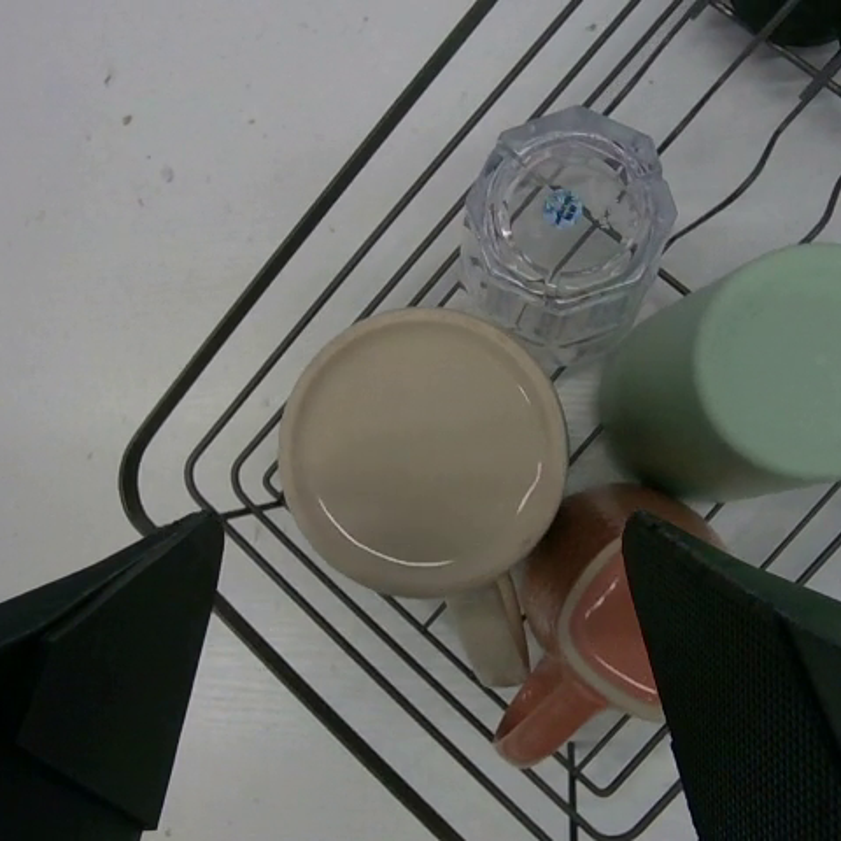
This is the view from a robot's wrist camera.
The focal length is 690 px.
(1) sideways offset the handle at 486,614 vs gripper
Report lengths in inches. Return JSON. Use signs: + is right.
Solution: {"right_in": 0.8}
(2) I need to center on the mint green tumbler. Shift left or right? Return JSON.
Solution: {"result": "right"}
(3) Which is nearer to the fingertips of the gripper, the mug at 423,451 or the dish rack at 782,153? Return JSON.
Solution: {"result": "mug"}
